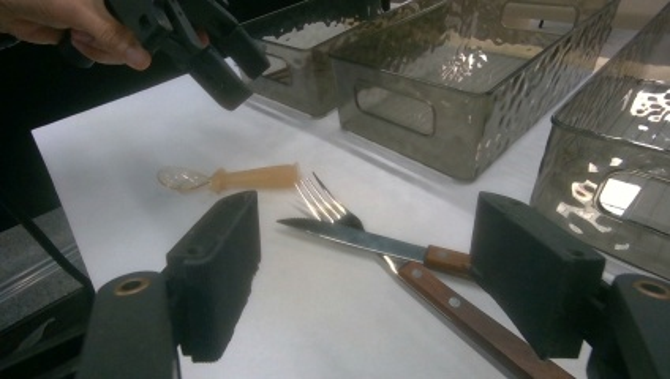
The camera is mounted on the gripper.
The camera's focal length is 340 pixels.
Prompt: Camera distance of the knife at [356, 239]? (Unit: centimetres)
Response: 23.2 centimetres

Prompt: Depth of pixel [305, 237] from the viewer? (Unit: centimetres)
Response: 24.9 centimetres

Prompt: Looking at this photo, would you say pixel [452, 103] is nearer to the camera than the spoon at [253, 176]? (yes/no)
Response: yes

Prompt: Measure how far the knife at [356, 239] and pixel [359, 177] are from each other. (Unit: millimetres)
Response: 74 millimetres

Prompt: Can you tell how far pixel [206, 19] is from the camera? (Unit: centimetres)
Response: 27.4 centimetres

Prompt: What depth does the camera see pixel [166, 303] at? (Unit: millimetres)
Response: 61 millimetres

